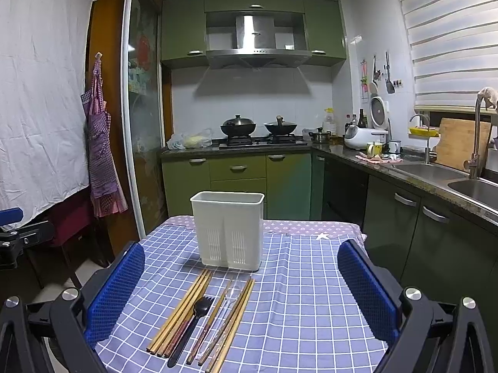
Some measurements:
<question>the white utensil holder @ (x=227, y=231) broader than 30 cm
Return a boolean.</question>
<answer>False</answer>
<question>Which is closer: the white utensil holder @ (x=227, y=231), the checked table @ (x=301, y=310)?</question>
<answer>The checked table.</answer>
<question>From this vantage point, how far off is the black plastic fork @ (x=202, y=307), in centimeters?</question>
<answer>About 37.7 cm.</answer>
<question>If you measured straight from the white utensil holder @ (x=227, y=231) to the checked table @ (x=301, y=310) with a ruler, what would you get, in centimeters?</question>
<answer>About 21.4 cm.</answer>
